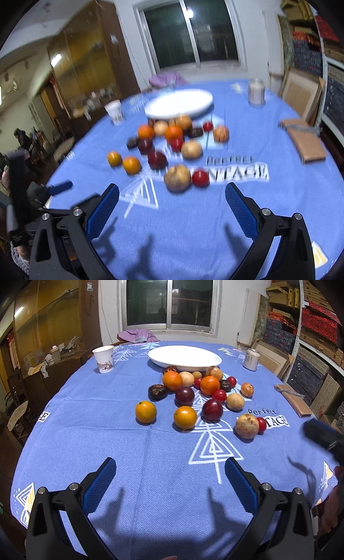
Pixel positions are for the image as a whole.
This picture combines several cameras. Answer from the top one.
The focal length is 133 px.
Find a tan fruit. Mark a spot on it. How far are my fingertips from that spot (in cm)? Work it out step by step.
Where the fingertips would meet: pixel (174, 183), depth ≈ 12.9 cm
Tan fruit: pixel (177, 177), depth ≈ 20.4 cm
Ahead = object depth - fingertip depth = 20.4 - 12.9 = 7.5 cm
Right of the fingertips ≈ 0.6 cm
Down from the fingertips ≈ 1.2 cm
Total distance = sqrt(ahead^2 + right^2 + down^2) = sqrt(7.5^2 + 0.6^2 + 1.2^2) = 7.6 cm
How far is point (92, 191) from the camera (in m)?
0.26
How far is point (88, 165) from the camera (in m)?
0.34
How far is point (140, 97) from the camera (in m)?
0.79
